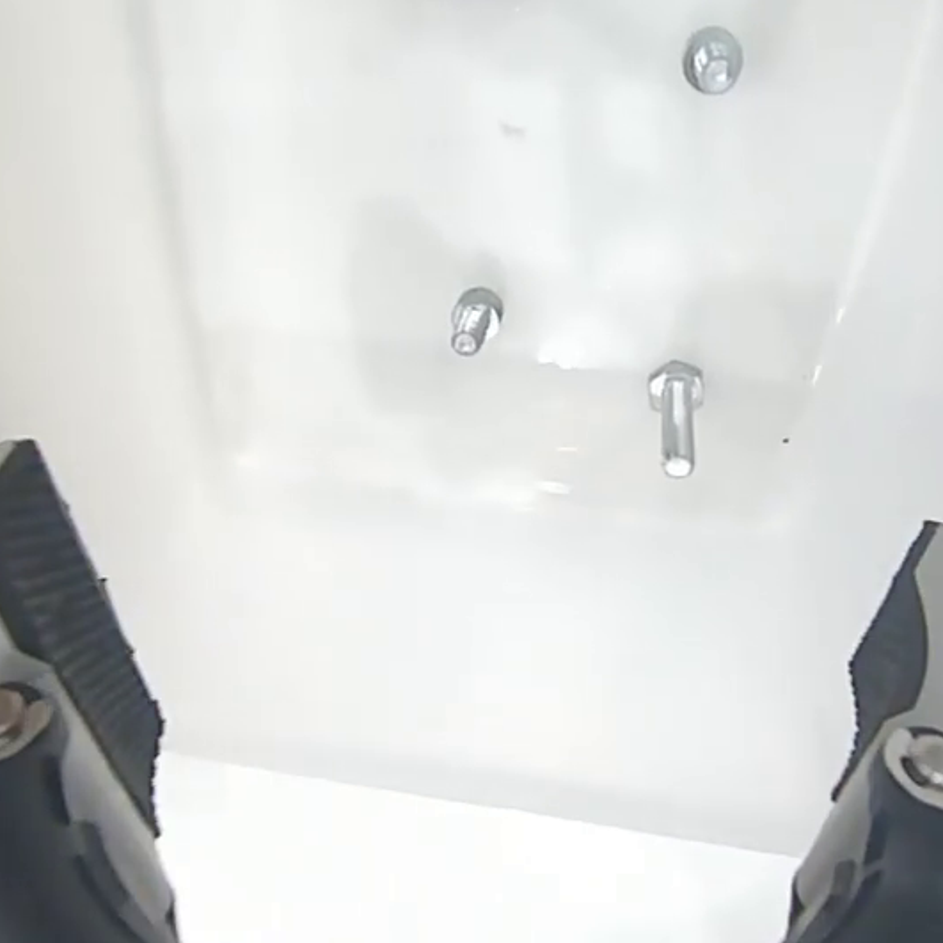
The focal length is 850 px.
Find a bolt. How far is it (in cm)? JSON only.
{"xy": [675, 414], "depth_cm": 22.5}
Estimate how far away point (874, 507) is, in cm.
24.1
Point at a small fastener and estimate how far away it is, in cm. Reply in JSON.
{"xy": [714, 59], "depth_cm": 17.7}
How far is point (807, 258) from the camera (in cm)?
20.5
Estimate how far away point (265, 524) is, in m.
0.282
